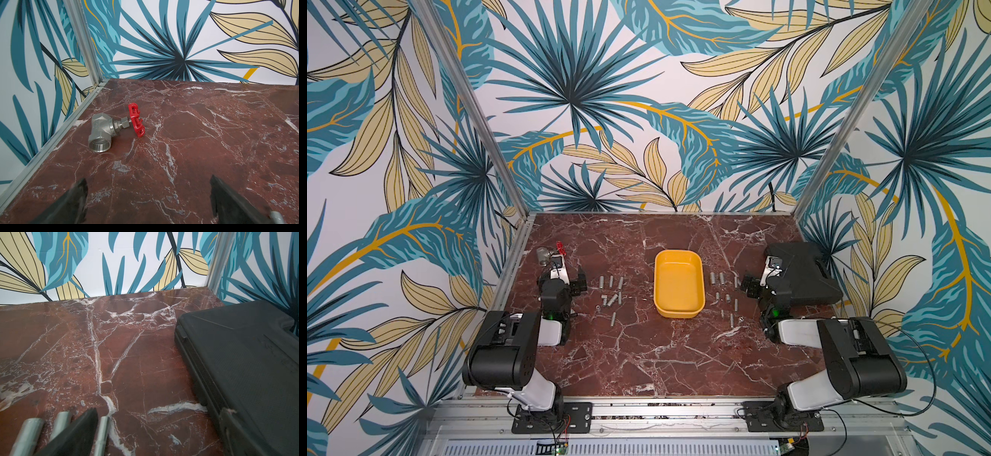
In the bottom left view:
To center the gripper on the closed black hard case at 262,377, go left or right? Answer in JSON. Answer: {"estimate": "right"}
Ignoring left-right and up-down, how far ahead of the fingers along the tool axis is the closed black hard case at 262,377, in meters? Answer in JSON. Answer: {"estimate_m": 0.049}
